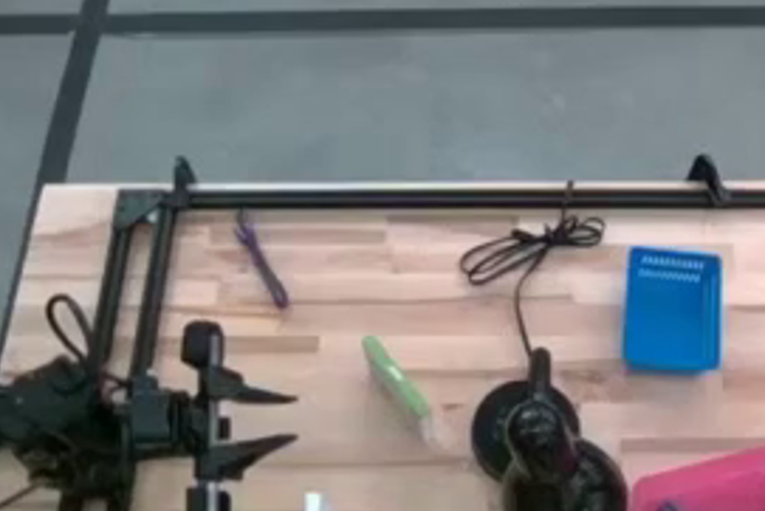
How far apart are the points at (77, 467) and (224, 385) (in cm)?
21.7
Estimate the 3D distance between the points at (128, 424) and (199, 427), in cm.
6.2
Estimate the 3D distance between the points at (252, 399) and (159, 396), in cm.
8.7
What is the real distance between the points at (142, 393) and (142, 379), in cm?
1.6
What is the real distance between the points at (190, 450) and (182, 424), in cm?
2.4
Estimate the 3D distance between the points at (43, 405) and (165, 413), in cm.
10.0
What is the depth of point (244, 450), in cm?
81.2
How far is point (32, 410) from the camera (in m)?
0.76
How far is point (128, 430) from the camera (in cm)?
81.7
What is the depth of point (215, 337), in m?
0.85
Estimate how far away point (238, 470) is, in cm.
84.0
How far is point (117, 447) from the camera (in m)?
0.82
